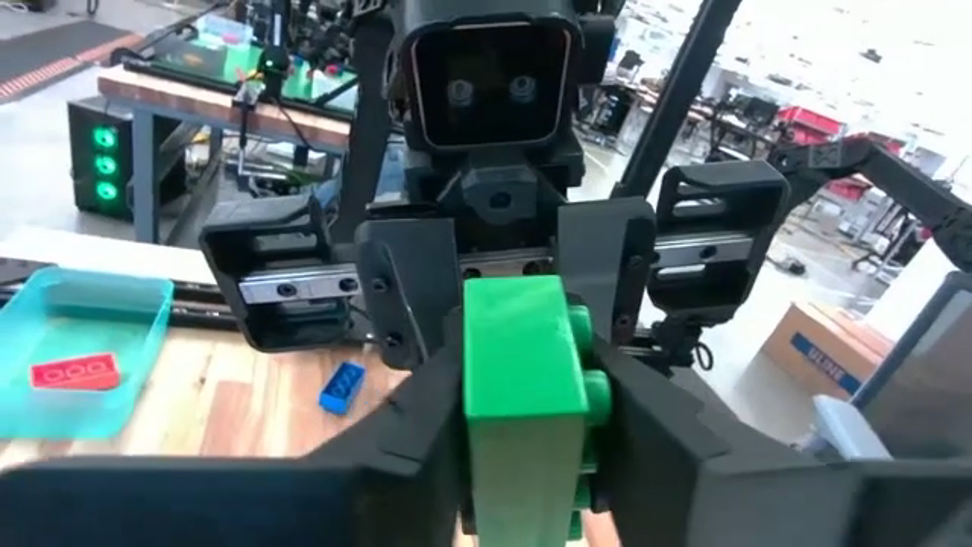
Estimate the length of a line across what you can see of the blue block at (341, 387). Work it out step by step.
True size ≈ 6.8 cm
Endpoints: (329, 412), (354, 363)
Size in pixels = √((354 − 329)² + (412 − 363)²) = 55 px
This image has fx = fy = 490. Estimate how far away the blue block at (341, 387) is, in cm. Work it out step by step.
Depth = focal length × true size / size in pixels = 490 × 6.8 / 55 = 60.6 cm
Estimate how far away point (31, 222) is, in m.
2.07
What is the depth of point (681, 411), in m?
0.07
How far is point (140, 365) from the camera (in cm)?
49.1
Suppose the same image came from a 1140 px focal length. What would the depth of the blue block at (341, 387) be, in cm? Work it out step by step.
Depth = focal length × true size / size in pixels = 1140 × 6.8 / 55 = 140.9 cm
